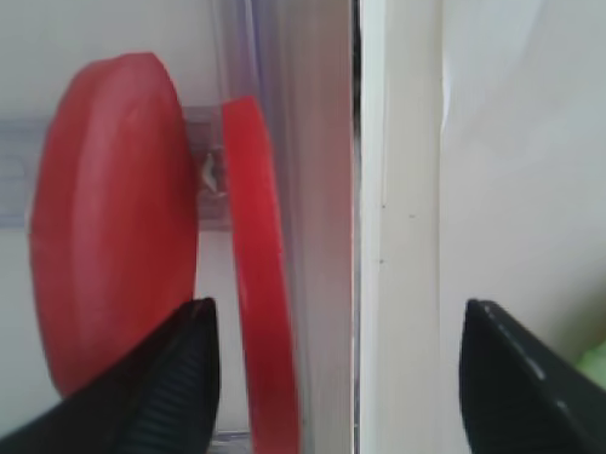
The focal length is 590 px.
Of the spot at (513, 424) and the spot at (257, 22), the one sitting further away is the spot at (257, 22).
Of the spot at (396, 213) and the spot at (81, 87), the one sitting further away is the spot at (396, 213).
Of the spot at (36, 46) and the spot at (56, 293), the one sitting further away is the spot at (36, 46).
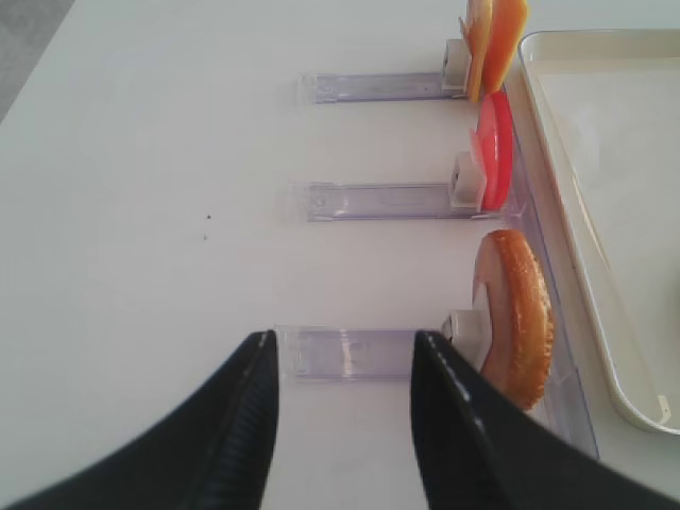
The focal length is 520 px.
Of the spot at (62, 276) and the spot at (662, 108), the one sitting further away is the spot at (662, 108).
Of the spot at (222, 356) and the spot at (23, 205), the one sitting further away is the spot at (23, 205).
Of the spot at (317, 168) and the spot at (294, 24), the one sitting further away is the spot at (294, 24).
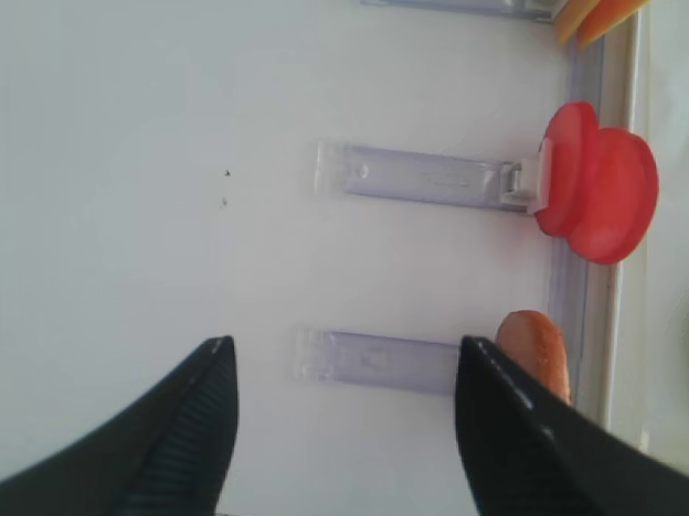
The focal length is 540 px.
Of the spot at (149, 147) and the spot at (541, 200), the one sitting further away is the spot at (149, 147).
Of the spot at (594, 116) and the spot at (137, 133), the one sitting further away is the spot at (137, 133).
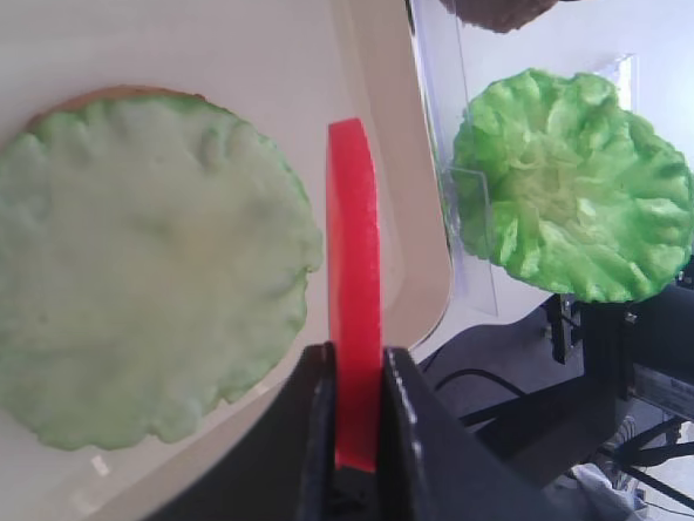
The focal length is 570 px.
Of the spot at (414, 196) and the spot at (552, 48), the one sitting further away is the spot at (552, 48).
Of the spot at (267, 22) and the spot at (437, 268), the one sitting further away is the spot at (437, 268).
